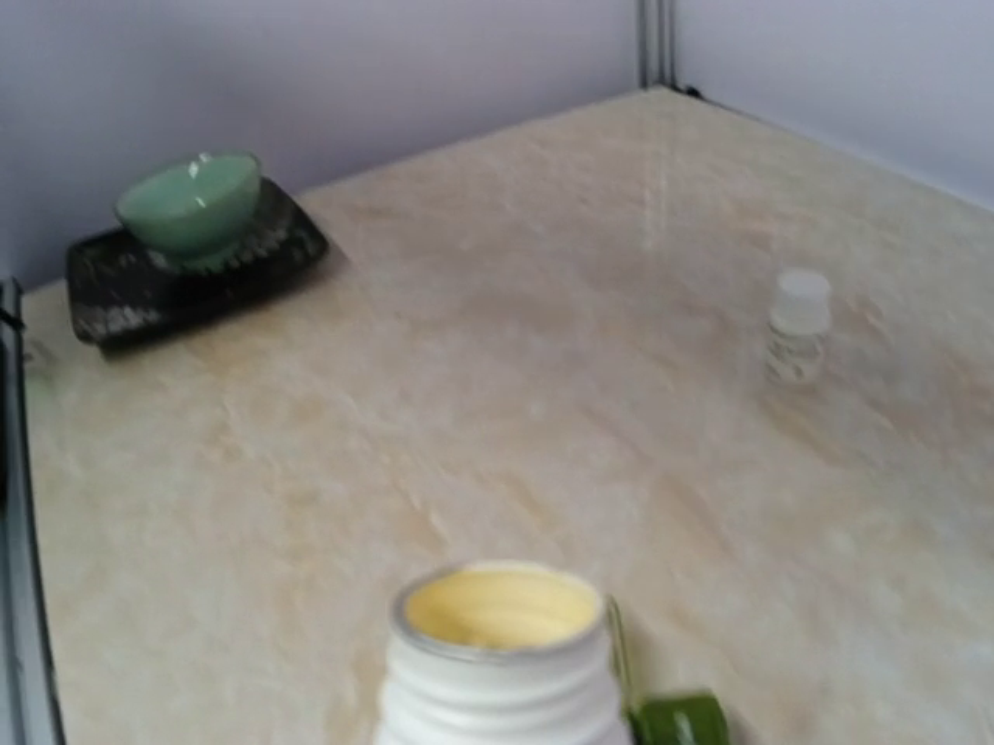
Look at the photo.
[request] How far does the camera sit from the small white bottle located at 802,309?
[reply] I'd estimate 39.6 cm.
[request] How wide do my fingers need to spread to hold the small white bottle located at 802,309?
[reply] That'd be about 3.1 cm.
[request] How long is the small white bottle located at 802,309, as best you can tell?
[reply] Around 6.4 cm, longest side.
